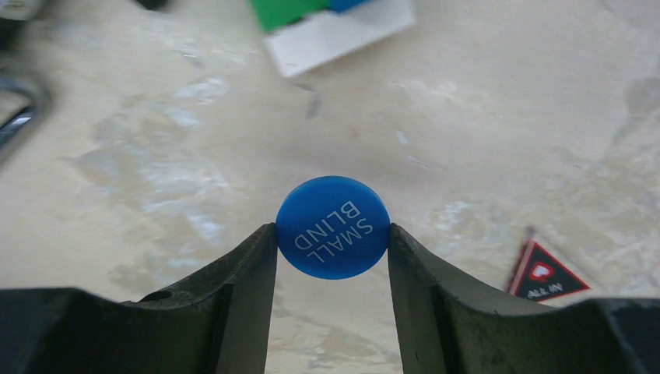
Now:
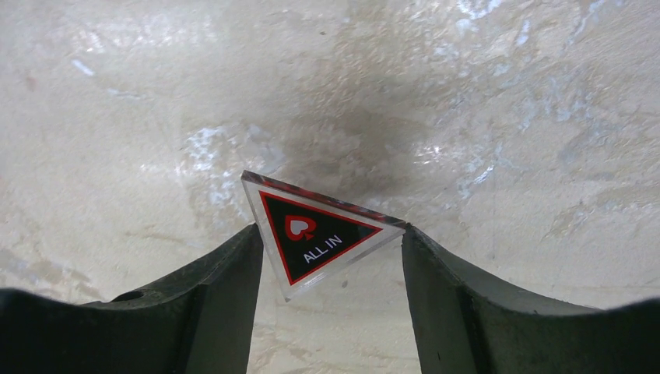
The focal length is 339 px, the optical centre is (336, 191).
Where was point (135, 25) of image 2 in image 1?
[457, 123]
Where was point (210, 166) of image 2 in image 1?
[448, 228]
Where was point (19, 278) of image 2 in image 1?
hidden
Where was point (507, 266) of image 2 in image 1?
hidden
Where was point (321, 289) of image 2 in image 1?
hidden
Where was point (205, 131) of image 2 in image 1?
[460, 203]
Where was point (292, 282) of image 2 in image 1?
hidden
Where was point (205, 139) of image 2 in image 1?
[457, 209]
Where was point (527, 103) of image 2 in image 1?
out of view
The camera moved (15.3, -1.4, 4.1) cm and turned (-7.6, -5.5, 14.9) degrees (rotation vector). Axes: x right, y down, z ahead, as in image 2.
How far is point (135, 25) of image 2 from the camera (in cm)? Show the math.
Match in image 1: (457, 123)
Lens distortion: small
Corrected for the turn = (457, 123) rotated by (7.6, 5.5, -14.9) degrees = (471, 35)
Disparity in x = 471 − 135 = 336 px
Pixels from centre = 471 − 336 = 135 px
Depth = (focal length × move right − pixels from centre × move ahead) / disparity = (339 × 15.3 − 135 × 4.1) / 336 = (5186.7 − 553.5) / 336 = 4633.2 / 336 = 13.8 cm
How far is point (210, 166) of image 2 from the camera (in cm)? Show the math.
Match in image 1: (448, 228)
Lens distortion: small
Corrected for the turn = (448, 228) rotated by (7.6, 5.5, -14.9) degrees = (485, 148)
Disparity in x = 485 − 210 = 275 px
Pixels from centre = 485 − 336 = 149 px
Depth = (focal length × move right − pixels from centre × move ahead) / disparity = (339 × 15.3 − 149 × 4.1) / 275 = (5186.7 − 610.9) / 275 = 4575.8 / 275 = 16.6 cm
